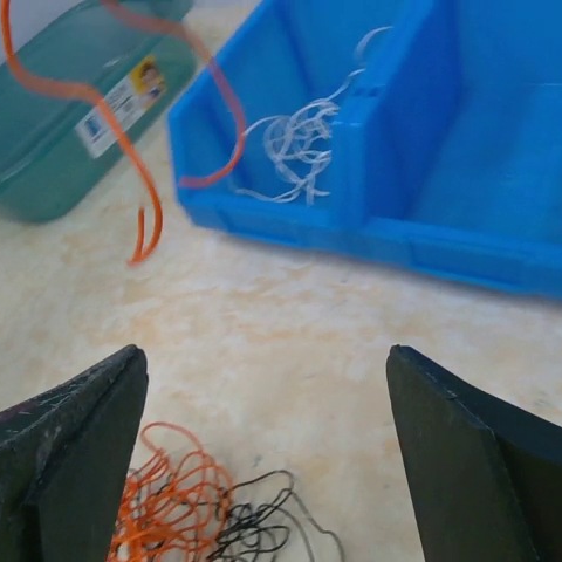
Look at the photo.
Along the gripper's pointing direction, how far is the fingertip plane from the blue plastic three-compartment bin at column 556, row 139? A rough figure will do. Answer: About 0.25 meters along the axis.
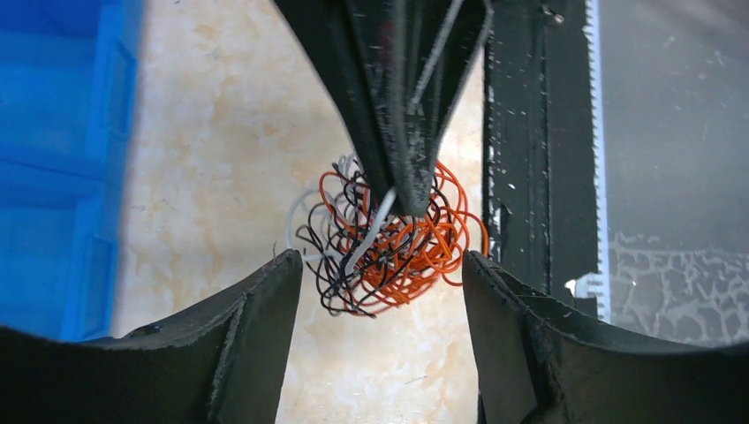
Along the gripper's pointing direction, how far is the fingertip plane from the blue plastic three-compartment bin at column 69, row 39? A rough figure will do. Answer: About 0.25 meters along the axis.
